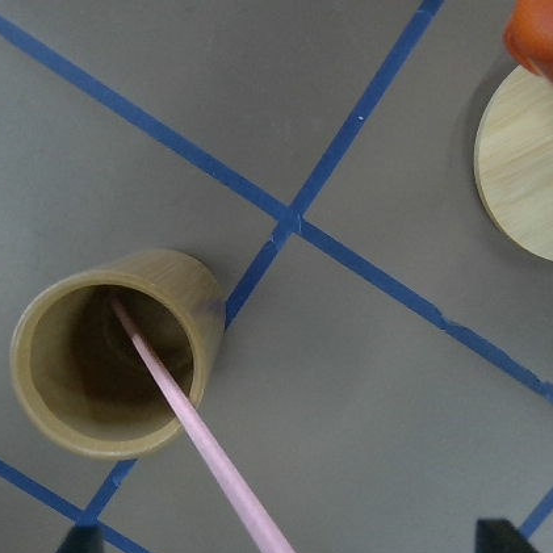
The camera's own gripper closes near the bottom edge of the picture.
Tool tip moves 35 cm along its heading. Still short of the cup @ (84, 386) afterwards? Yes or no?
no
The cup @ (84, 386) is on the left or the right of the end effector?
The answer is left.
